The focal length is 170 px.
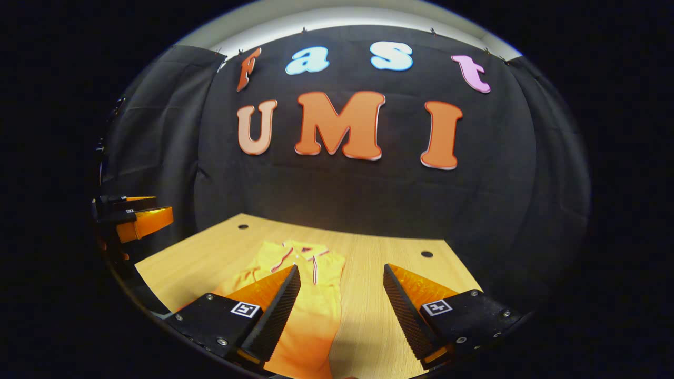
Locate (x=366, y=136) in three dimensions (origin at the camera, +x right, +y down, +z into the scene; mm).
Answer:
(105, -239, 575)

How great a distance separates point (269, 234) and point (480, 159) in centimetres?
93.1

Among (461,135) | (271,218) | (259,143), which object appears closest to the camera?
(461,135)

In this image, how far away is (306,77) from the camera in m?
0.550

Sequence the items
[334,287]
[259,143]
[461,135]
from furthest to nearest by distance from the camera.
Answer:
[259,143] → [461,135] → [334,287]

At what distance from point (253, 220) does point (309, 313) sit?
653 mm

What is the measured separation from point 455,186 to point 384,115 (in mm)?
412

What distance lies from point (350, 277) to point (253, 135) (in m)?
0.788

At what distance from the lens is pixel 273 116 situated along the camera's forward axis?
0.639 metres

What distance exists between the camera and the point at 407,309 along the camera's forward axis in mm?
73

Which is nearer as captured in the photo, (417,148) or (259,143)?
(417,148)

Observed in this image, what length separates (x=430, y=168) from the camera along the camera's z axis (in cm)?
55.1

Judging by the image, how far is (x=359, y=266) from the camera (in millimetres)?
483

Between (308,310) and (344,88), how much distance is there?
791mm

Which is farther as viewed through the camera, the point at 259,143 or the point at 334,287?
the point at 259,143

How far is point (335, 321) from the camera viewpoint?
25.1 cm

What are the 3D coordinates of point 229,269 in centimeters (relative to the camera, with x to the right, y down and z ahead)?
(-31.7, 25.0, 37.1)

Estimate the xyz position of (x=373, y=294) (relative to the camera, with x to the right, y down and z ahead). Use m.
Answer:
(0.090, 0.287, 0.349)

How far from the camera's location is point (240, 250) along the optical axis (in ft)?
1.611

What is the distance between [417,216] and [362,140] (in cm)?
40.4

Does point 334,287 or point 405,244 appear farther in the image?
point 405,244

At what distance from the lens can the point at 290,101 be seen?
23.67 inches

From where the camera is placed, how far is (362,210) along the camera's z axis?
0.681m
